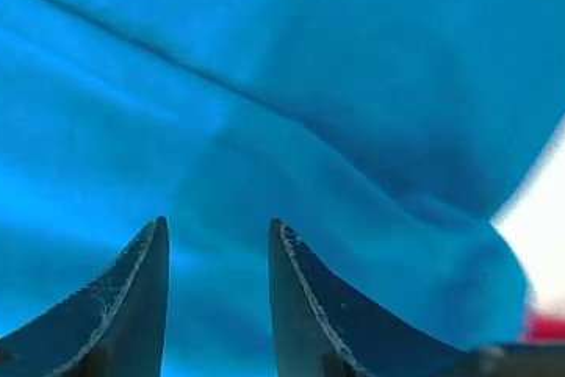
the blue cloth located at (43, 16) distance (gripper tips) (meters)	0.07
